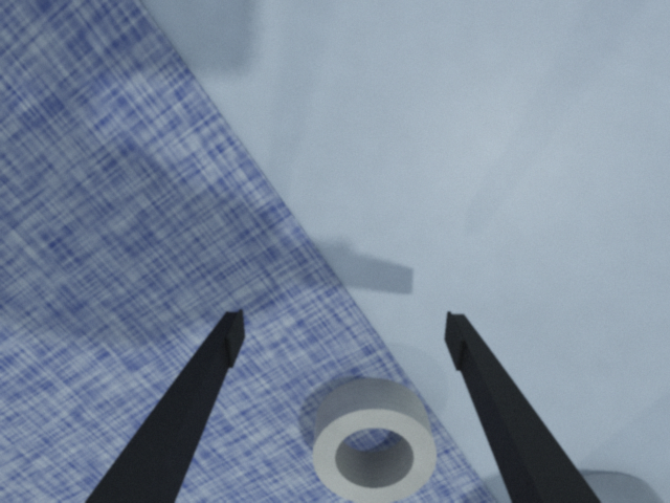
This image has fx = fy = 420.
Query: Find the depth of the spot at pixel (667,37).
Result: The depth is 13.5 cm.
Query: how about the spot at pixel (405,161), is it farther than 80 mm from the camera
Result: Yes.
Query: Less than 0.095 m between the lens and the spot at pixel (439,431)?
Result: No.
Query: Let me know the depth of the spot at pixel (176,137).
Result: 14.7 cm or so.
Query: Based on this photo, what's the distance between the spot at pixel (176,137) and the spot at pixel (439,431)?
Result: About 16.3 cm.
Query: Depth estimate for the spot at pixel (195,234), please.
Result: Depth: 16.0 cm.
